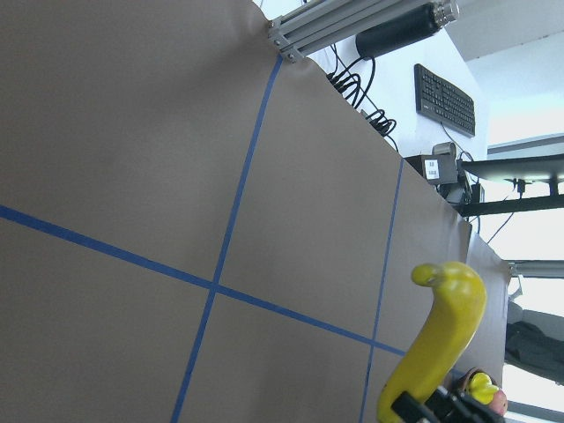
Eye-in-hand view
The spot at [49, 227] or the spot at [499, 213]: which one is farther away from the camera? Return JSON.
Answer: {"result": "spot at [499, 213]"}
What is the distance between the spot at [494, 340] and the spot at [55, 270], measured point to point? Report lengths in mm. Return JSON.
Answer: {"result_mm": 1297}
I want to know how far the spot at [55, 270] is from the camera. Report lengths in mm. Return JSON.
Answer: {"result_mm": 388}
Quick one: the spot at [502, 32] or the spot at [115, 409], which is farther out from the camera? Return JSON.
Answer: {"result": "spot at [502, 32]"}
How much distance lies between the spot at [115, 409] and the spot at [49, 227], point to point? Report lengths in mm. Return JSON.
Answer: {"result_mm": 198}
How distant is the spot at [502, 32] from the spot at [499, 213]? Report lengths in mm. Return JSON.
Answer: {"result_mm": 1386}
